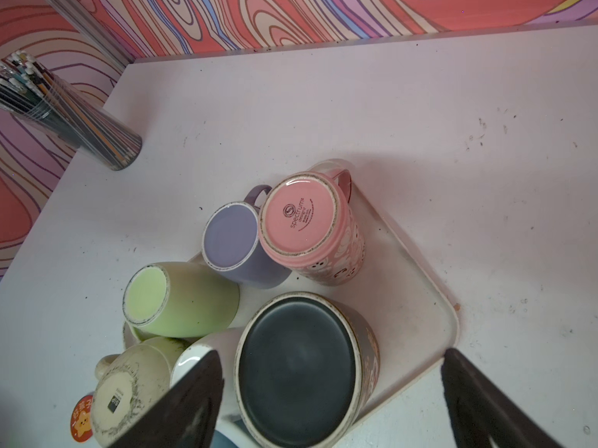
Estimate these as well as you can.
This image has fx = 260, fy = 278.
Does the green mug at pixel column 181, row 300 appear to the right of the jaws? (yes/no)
No.

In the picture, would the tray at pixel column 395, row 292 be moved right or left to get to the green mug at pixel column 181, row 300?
Left.

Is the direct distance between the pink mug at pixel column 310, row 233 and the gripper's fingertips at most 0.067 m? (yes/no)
No.

